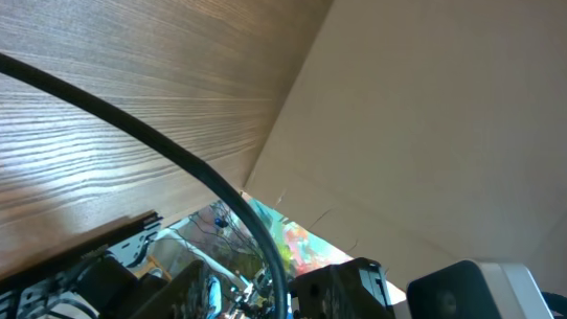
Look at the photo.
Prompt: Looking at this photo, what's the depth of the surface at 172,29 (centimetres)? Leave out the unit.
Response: 39.3

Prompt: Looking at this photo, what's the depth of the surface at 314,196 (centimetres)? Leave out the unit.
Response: 88.3

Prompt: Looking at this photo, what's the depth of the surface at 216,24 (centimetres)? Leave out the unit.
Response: 45.8

